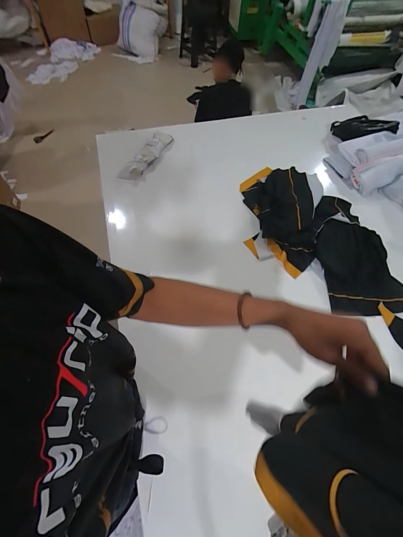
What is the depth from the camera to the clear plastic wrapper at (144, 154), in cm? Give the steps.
Edges: (167, 133), (128, 180)
Actual size parallel to the image plane ≈ 23.7 cm
Size in the image = √((167 - 128)² + (180 - 133)²) = 61 px
Focal length ≈ 260 px
Distance = focal length · actual size / size in the image = 260 · 23.7 / 61 = 101.0 cm
